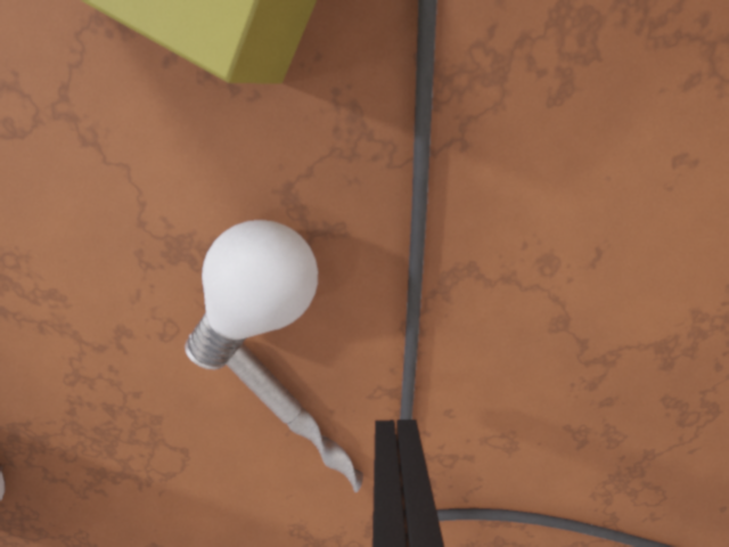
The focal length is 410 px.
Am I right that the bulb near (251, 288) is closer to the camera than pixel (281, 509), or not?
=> Yes.
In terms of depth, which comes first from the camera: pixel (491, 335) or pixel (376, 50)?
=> Pixel (376, 50).
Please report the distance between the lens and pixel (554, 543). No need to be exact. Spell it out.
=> Twenty-three centimetres.
